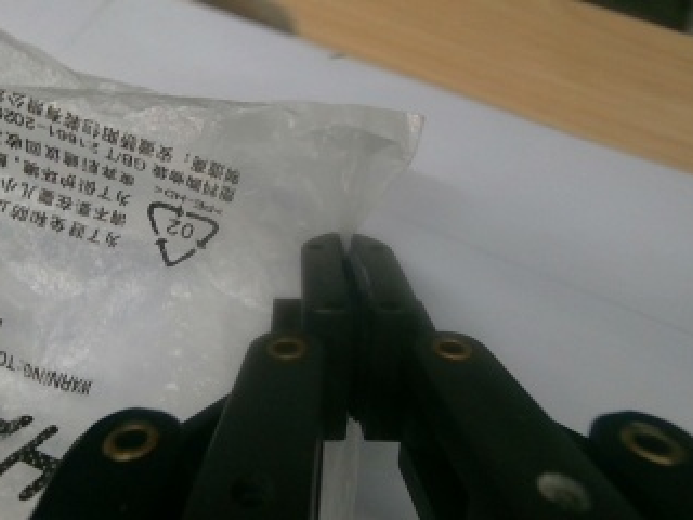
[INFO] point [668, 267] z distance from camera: 5.3 in
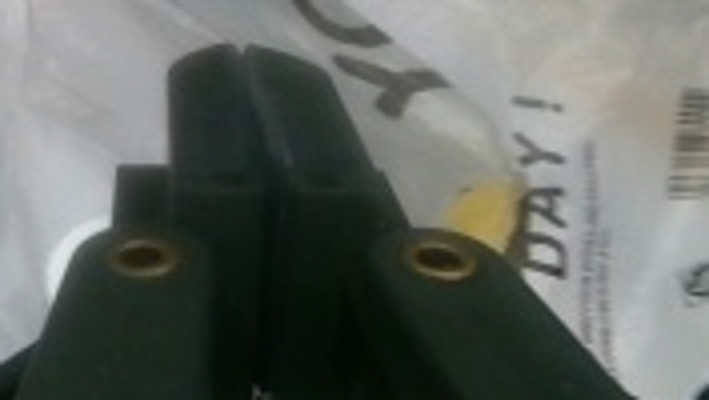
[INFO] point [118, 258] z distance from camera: 2.8 in
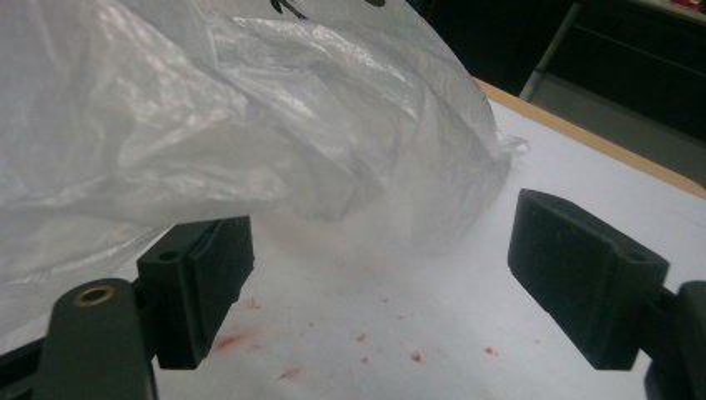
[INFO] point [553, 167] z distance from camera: 12.9 in
